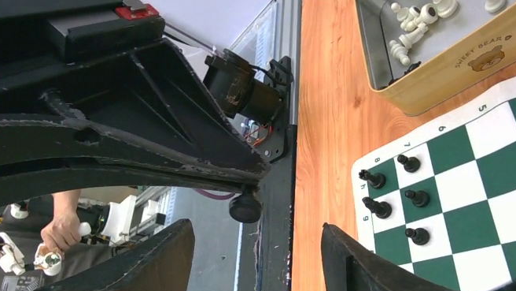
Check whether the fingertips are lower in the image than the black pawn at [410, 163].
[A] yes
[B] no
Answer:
A
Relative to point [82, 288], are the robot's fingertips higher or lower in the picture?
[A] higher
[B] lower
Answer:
A
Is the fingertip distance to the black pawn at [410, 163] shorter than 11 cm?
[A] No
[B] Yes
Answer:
A
